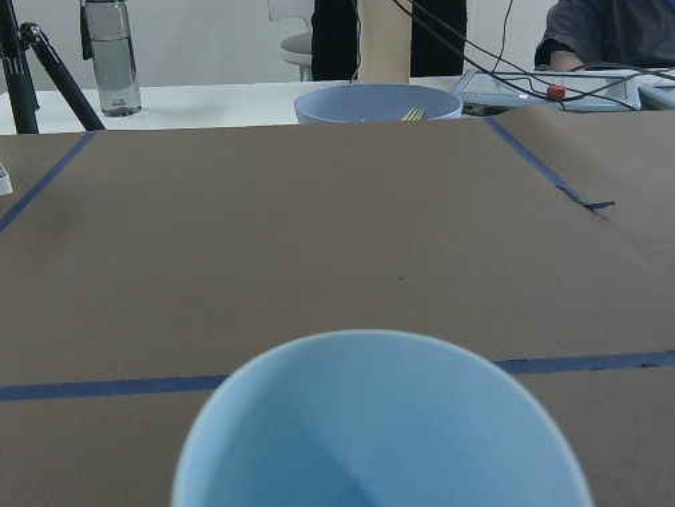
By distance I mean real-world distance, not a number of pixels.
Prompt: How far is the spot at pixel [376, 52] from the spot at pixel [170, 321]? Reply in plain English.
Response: Roughly 0.951 m.

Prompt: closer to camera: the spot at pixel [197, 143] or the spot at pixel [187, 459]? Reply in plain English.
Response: The nearer one is the spot at pixel [187, 459].

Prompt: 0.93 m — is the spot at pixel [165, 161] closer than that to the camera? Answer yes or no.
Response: Yes

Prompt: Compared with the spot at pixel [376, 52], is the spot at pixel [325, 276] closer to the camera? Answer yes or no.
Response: Yes

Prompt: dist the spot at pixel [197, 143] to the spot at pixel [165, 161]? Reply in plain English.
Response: Estimated: 0.051 m.

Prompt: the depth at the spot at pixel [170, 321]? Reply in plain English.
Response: Looks like 0.317 m.

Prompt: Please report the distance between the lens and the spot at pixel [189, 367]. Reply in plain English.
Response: Close to 0.283 m.

